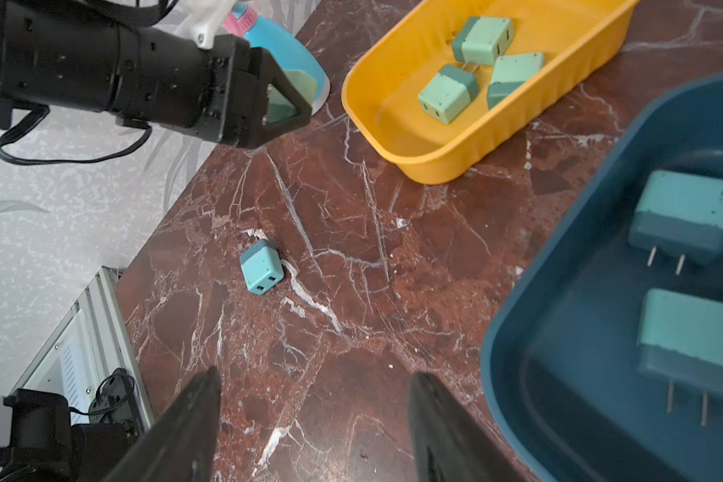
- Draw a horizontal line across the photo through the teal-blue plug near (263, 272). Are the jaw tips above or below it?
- In the photo, the jaw tips are below the teal-blue plug near (263, 272).
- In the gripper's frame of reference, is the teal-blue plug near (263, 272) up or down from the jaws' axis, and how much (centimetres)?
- Move 16 cm down.
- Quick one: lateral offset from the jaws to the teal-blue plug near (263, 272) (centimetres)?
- Something like 6 cm to the left.
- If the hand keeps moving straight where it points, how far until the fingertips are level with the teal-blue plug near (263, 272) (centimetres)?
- Still 24 cm.
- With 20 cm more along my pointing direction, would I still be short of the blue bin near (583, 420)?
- No
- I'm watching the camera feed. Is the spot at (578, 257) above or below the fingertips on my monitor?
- In the picture, the spot at (578, 257) is above the fingertips.
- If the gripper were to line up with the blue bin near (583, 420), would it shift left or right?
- Hmm, right.
